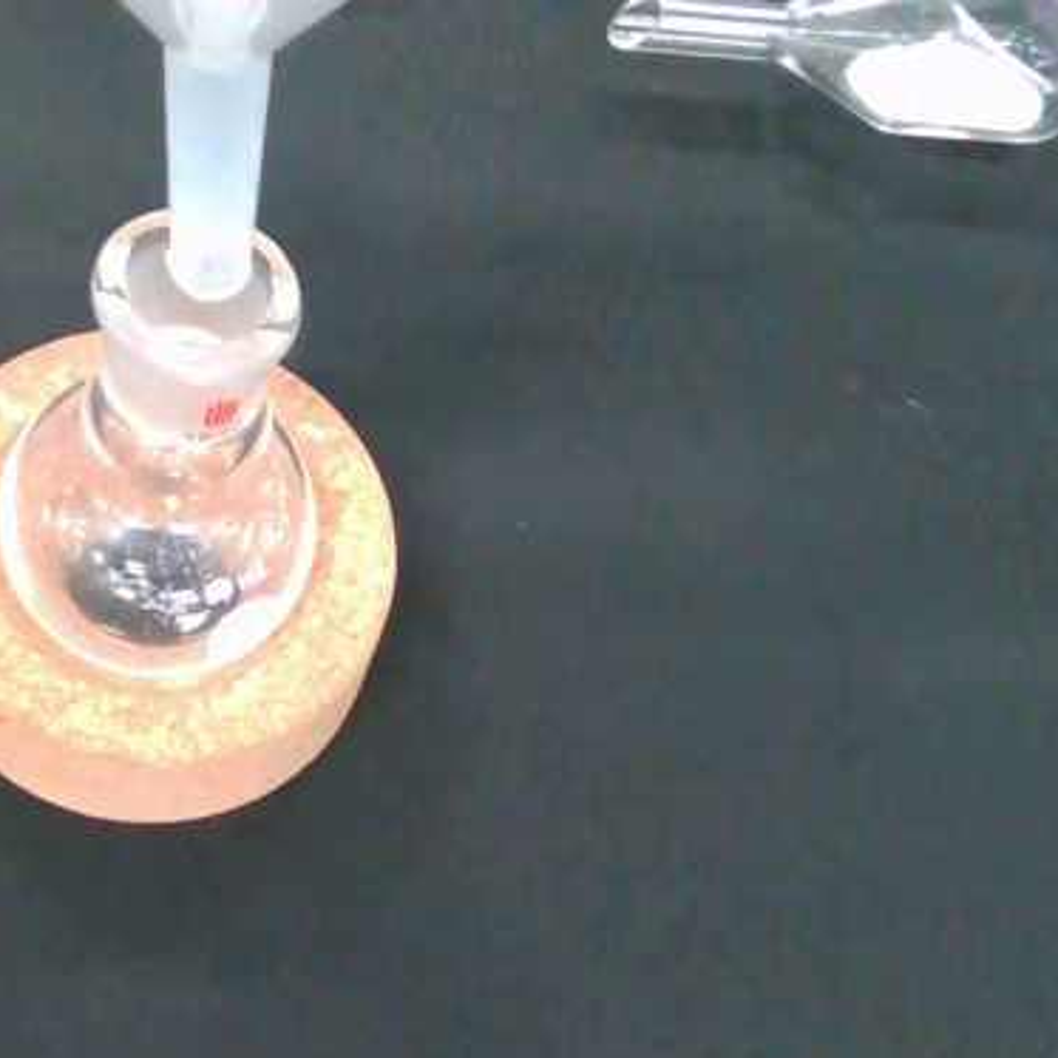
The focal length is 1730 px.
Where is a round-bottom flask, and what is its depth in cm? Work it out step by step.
Position in the image: (151, 494)
Edges: (34, 418), (310, 483)
Span in pixels = sqrt((310 - 34)^2 + (483 - 418)^2) = 284 px
Physical span: about 4.3 cm
Distance from the camera = focal length * physical span / span in pixels = 1730 * 4.3 / 284 = 26.2 cm
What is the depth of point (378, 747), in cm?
29.8
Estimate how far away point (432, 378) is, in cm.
32.8
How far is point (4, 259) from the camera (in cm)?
32.3
